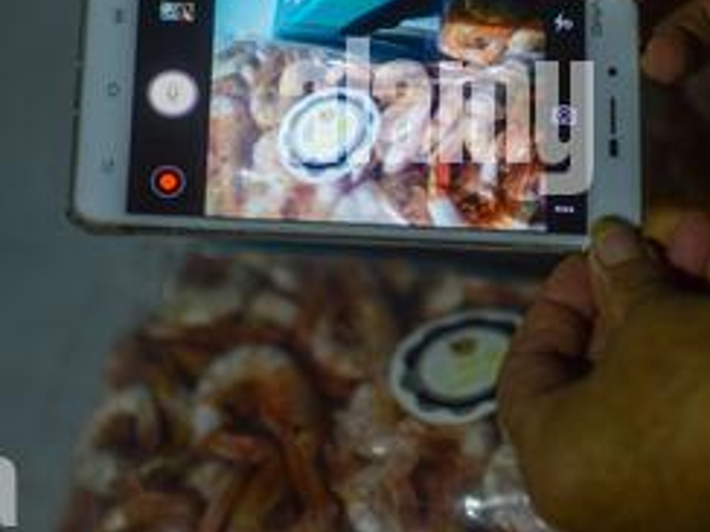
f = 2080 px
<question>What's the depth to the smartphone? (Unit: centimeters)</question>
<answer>54.9 centimetres.</answer>
